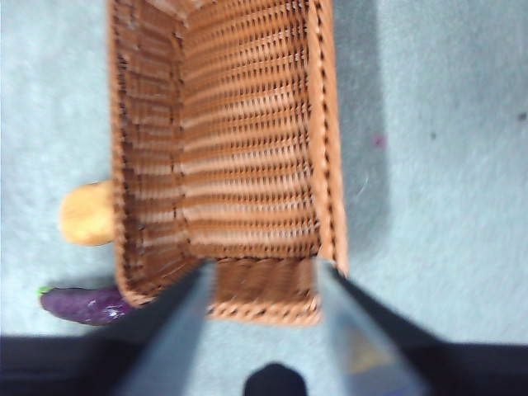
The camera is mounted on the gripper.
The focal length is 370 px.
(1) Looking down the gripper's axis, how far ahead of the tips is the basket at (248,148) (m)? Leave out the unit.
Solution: 0.172
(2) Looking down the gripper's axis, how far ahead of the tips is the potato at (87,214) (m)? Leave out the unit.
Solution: 0.194
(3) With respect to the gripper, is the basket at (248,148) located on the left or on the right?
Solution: left
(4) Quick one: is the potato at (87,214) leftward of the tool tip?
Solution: Yes.
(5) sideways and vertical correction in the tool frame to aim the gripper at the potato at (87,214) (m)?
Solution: left 0.165 / down 0.065
